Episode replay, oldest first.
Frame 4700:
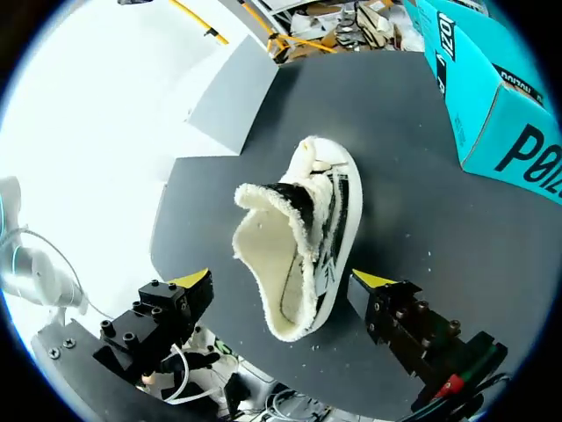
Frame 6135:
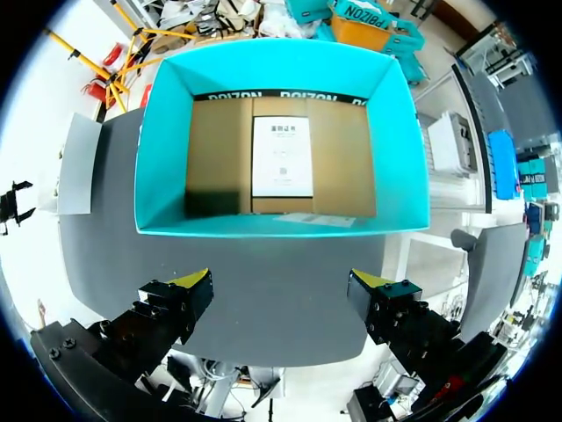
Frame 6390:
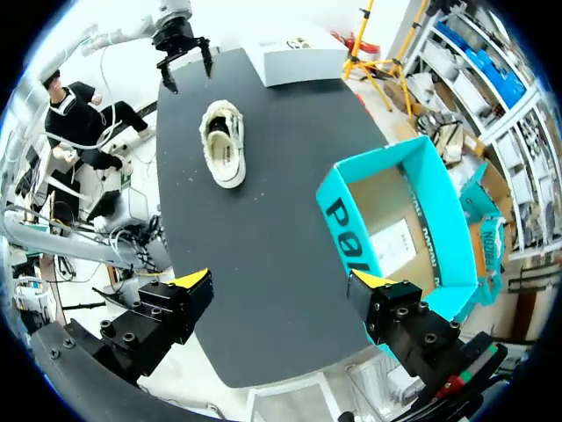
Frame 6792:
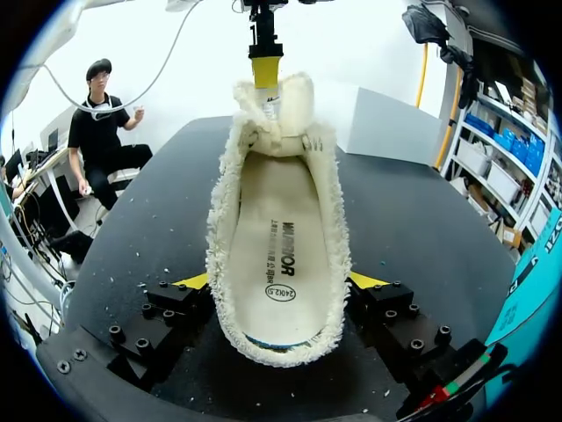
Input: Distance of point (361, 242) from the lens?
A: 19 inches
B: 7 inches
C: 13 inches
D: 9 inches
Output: B
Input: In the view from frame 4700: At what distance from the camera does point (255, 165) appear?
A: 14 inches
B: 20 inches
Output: A
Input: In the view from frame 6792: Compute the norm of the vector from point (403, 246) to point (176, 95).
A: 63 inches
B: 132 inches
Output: A
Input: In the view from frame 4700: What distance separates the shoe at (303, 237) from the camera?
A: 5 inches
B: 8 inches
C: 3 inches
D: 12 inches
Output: A
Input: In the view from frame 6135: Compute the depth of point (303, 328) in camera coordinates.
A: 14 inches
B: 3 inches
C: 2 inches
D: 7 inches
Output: A
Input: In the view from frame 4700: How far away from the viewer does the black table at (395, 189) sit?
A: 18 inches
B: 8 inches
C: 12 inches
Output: B
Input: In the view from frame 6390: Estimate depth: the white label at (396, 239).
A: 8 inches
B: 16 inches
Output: B
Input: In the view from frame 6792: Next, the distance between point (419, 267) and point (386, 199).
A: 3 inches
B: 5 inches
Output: B
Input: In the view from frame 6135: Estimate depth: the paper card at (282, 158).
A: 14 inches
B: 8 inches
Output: A
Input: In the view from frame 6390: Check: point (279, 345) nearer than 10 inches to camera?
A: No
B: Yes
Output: A
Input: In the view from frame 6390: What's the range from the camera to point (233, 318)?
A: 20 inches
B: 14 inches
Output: B
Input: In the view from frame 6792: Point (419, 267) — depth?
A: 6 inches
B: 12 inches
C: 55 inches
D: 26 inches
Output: A
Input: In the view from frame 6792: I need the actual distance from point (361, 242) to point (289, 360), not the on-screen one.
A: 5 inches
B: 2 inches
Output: A
